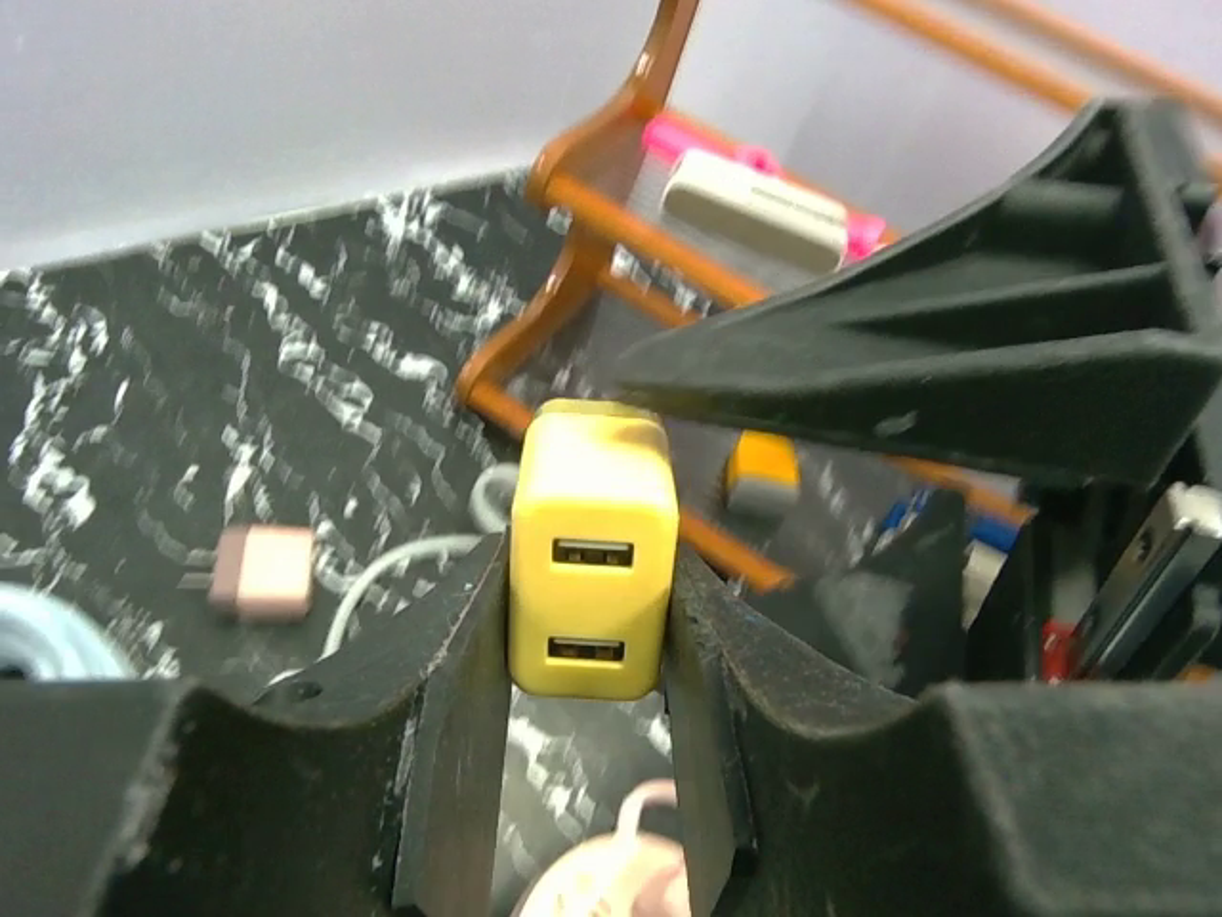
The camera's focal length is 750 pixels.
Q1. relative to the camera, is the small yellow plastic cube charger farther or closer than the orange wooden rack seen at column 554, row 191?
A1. closer

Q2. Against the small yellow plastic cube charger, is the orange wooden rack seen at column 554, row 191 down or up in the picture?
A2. up

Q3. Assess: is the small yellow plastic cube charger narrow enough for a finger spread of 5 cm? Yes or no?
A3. yes

